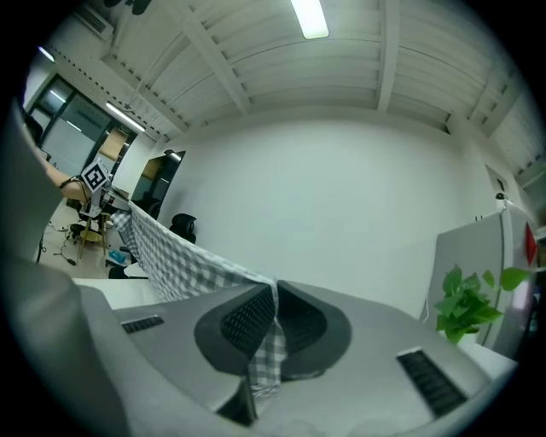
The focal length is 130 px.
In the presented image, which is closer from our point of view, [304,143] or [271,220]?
[271,220]

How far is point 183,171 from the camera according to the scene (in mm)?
1604

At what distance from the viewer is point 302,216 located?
85.4cm

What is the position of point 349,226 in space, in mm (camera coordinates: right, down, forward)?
(467, 58, 733)

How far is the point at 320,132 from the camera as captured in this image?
1006mm

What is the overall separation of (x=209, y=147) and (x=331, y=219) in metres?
1.78

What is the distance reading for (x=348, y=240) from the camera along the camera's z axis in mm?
713

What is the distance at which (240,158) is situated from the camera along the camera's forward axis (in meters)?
1.24

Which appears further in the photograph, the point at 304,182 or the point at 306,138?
the point at 306,138

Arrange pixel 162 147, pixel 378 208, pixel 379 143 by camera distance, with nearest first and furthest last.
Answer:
pixel 378 208
pixel 379 143
pixel 162 147

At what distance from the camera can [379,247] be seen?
0.63m

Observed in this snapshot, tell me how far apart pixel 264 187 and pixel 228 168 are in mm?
528

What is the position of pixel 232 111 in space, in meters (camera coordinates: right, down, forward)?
(-0.664, -1.685, 1.651)

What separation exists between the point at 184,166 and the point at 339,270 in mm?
2266

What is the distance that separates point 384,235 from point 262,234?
2.641 ft

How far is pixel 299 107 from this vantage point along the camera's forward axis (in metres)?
1.21

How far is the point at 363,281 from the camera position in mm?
614
